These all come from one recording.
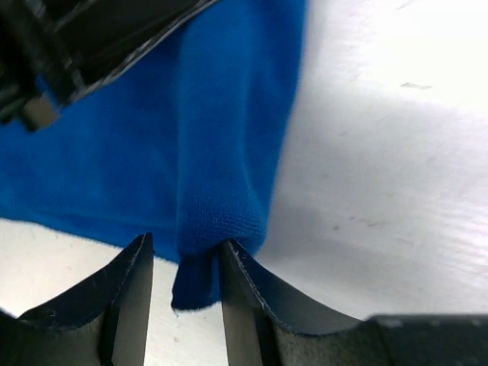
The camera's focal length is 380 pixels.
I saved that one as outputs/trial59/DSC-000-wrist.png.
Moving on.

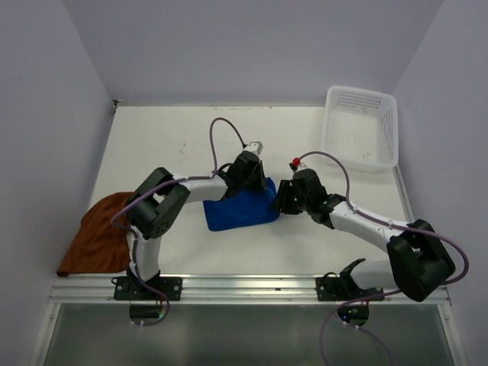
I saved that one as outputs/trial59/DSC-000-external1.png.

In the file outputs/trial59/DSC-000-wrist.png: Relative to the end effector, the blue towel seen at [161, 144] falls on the left.
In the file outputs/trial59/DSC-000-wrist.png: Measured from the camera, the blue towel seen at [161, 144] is 191 millimetres away.
